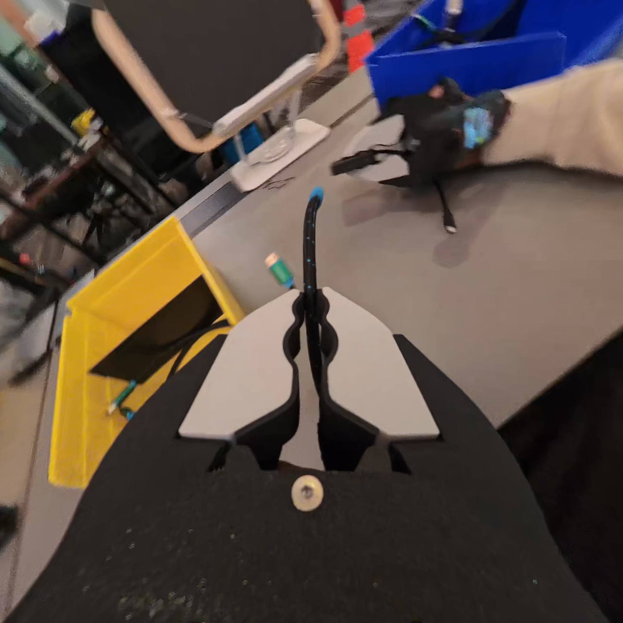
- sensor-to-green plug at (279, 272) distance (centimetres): 36.2
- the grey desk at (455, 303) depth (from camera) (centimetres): 26.9
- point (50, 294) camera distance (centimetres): 91.3
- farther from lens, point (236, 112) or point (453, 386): point (236, 112)
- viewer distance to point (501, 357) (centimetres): 22.9
